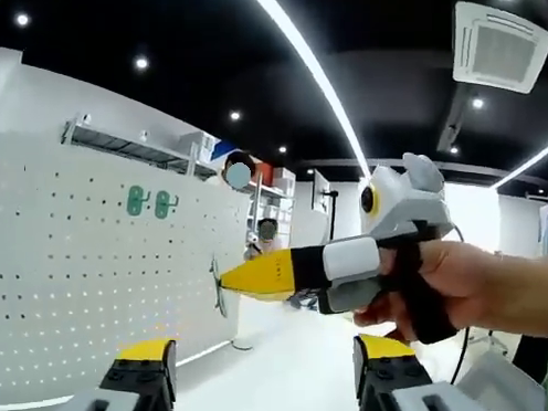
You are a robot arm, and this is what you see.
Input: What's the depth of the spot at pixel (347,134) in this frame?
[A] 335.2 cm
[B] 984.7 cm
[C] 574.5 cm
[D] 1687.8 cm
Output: [A]
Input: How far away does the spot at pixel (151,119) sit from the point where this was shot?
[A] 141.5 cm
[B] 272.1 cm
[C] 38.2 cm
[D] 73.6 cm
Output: [B]
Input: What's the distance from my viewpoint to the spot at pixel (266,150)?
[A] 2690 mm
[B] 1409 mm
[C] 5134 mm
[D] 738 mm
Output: [C]
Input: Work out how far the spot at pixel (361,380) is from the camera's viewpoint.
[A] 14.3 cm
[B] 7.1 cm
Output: [B]
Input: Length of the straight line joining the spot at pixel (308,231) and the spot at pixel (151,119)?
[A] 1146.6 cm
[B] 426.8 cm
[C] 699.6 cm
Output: [B]
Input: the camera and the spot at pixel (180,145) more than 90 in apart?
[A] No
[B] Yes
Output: [B]
